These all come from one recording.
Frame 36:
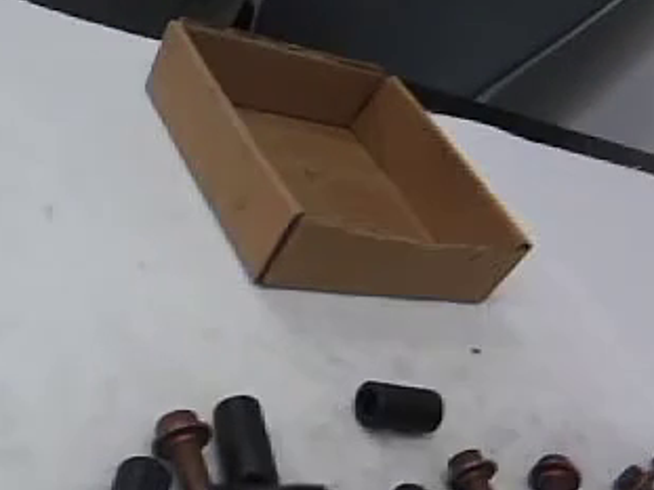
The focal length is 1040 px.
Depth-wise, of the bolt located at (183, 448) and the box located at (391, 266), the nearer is the bolt.
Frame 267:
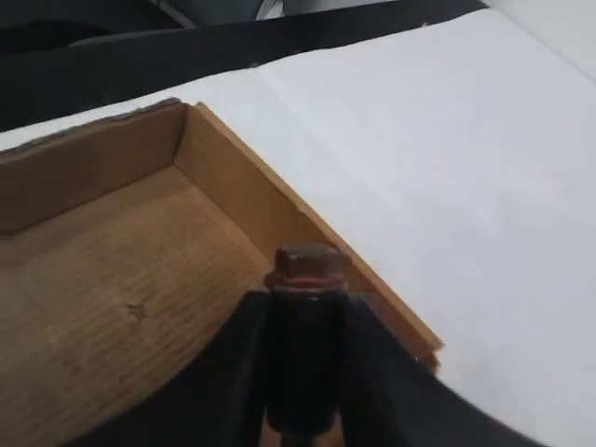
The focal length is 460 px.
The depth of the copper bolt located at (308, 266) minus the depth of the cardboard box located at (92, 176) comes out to -9 cm.
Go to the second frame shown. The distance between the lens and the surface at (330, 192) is 26 cm.
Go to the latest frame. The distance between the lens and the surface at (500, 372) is 23 cm.
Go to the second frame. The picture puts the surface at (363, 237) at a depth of 25 cm.
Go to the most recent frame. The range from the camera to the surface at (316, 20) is 38 cm.
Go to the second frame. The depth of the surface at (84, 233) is 20 cm.
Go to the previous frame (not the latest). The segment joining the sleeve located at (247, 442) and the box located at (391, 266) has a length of 15 cm.
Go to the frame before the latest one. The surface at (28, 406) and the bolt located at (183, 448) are 5 cm apart.
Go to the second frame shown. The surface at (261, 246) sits 21 cm from the camera.
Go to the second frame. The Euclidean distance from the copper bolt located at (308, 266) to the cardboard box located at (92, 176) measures 13 cm.
